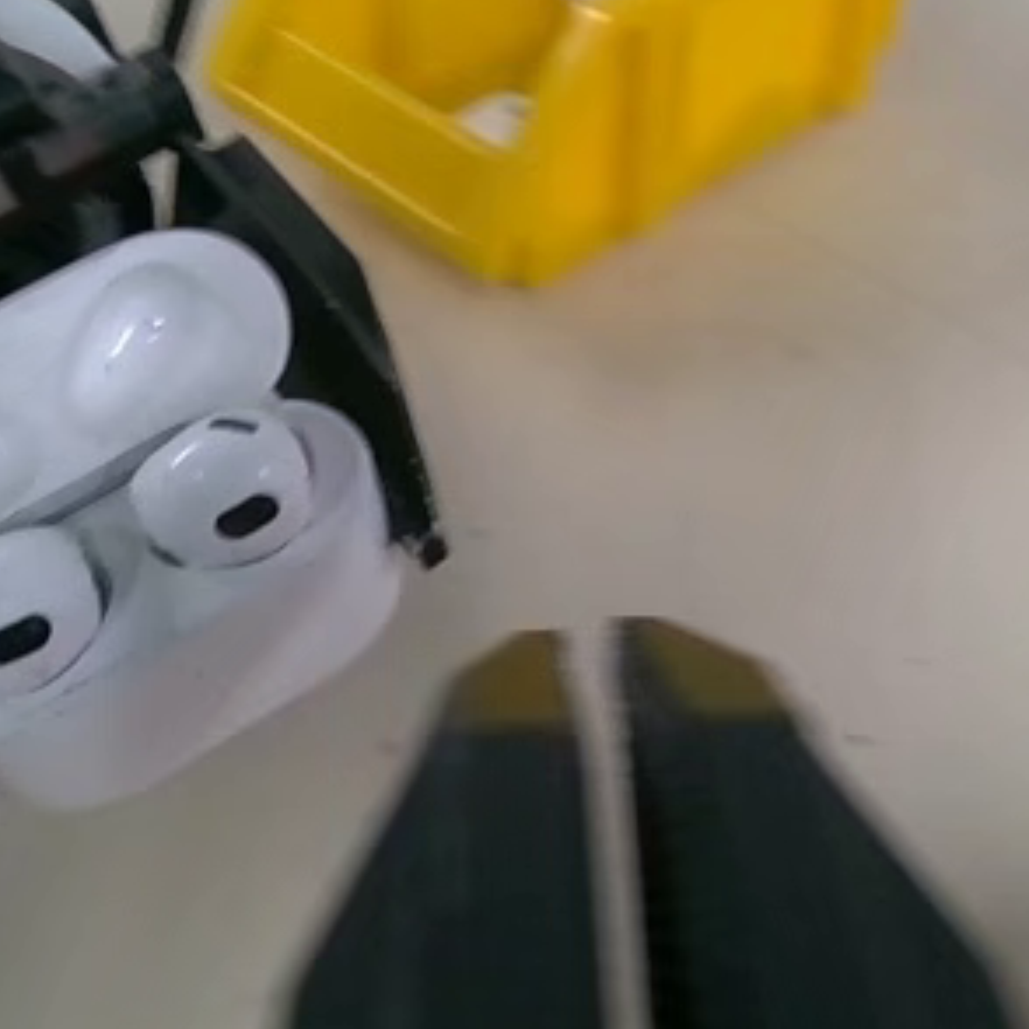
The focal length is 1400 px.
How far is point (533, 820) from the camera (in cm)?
6.9
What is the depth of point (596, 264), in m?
0.381
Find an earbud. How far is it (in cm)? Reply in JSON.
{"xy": [225, 495], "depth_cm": 14.5}
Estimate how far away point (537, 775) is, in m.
0.072
